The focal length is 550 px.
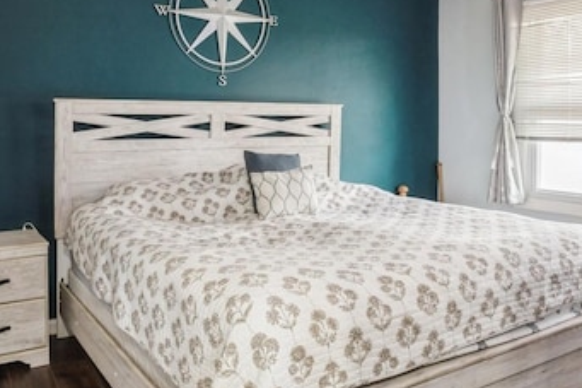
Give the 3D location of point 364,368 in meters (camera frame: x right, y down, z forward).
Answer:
(0.20, 0.48, 1.60)

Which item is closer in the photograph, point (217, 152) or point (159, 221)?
point (159, 221)

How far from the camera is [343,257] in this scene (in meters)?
2.00

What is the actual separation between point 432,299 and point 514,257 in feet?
1.64

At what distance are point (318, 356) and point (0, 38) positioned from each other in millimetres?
2553

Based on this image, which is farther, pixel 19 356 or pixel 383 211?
pixel 383 211

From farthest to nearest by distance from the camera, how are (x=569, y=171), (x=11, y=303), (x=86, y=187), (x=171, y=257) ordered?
1. (x=569, y=171)
2. (x=86, y=187)
3. (x=11, y=303)
4. (x=171, y=257)

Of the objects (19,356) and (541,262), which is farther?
(19,356)

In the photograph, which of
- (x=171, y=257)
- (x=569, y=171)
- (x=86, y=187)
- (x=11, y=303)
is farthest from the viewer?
(x=569, y=171)

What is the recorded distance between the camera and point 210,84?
12.0 ft

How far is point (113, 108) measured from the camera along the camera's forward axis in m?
3.19

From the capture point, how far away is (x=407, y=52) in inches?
185

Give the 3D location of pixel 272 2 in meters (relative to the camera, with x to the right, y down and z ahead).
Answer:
(-0.14, -1.37, 3.87)

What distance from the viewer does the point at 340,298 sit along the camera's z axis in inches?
63.5

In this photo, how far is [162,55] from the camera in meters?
3.43

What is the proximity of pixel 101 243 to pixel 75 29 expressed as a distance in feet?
4.66

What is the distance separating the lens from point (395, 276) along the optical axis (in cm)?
179

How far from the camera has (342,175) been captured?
4.39 m

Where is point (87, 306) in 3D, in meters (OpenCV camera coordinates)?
(-1.02, 0.56, 2.69)

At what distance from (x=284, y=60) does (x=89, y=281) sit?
2.16 meters

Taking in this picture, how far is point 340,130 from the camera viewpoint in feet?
14.0

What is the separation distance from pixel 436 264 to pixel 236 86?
7.42ft

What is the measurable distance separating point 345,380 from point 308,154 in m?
2.60
